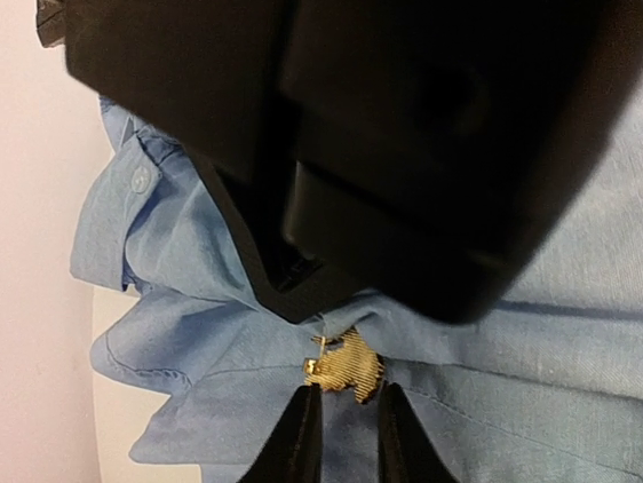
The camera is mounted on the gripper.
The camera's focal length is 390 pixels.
### Looking at this frame, how far are the fingertips from the shirt at (589, 379)?
6.0cm.

